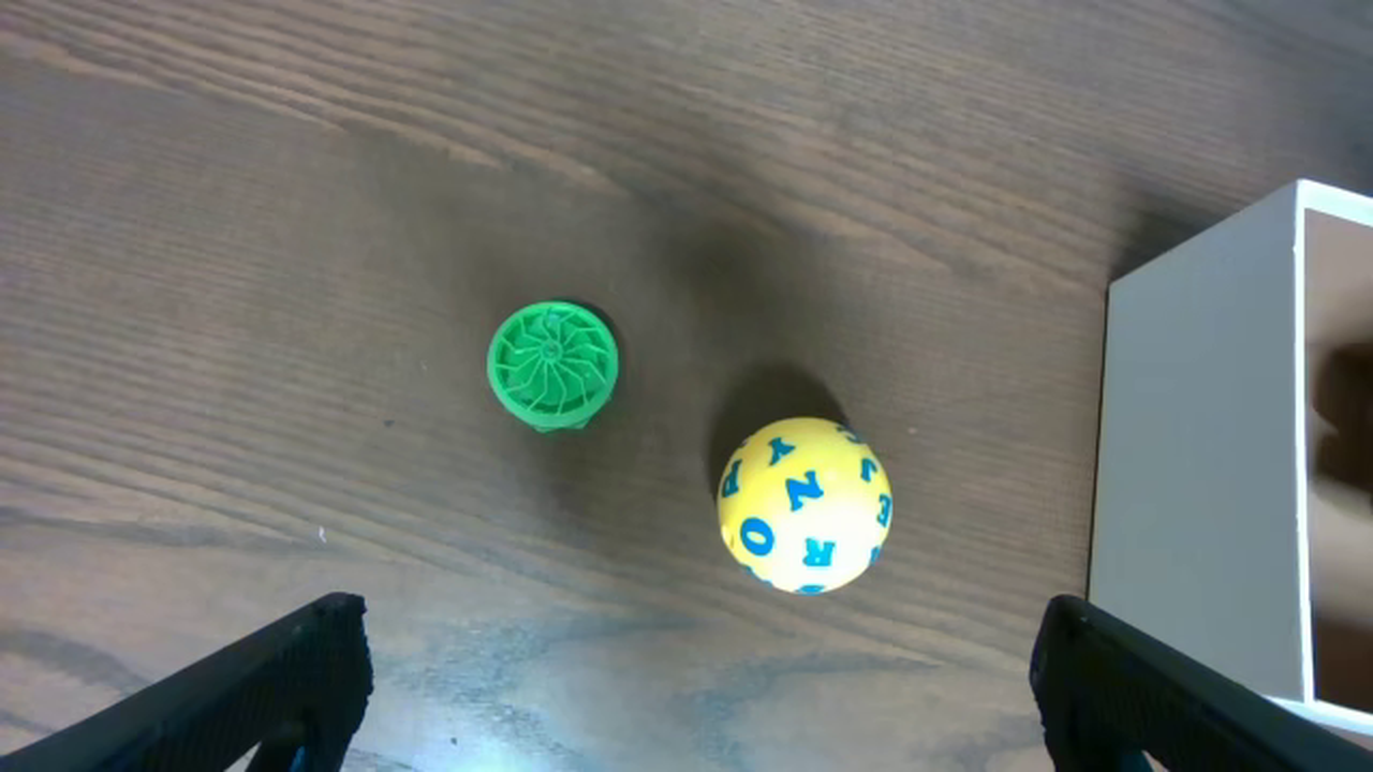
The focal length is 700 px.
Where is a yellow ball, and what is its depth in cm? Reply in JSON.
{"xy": [803, 500], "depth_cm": 24.0}
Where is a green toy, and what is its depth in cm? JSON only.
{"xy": [554, 352], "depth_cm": 28.0}
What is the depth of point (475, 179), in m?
0.322
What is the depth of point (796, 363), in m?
0.320
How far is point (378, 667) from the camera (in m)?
0.265
